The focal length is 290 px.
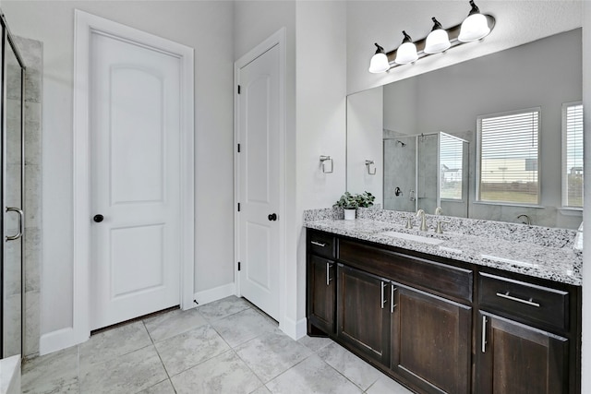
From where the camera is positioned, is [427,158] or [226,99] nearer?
[427,158]

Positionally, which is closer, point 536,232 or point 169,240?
point 536,232

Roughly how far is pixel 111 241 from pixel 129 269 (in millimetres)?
280

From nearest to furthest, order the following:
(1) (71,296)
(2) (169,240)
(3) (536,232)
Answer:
(3) (536,232)
(1) (71,296)
(2) (169,240)

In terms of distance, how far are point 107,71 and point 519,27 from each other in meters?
2.73

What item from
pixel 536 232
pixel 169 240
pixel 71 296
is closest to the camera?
pixel 536 232

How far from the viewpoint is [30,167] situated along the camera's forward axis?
189 cm

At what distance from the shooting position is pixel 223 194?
2.83m

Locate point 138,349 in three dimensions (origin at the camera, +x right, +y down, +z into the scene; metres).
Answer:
(-1.09, 1.06, 2.02)

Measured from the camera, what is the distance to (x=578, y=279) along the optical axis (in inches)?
40.1

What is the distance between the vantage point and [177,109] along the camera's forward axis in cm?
254

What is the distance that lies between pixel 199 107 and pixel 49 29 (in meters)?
1.08

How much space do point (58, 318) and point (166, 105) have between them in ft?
5.84

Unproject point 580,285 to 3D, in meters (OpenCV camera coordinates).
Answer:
(1.03, 0.32, 1.05)

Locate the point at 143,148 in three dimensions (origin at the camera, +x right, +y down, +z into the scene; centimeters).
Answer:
(-125, -40, 238)

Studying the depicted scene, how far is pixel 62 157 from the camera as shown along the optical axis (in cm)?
200

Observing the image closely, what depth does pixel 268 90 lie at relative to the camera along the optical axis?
2424 mm

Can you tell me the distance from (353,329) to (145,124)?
2.23 meters

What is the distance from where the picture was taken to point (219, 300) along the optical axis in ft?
9.19

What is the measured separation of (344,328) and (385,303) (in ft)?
1.38

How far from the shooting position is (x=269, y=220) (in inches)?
96.0

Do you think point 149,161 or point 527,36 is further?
point 149,161

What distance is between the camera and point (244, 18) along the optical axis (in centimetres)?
270
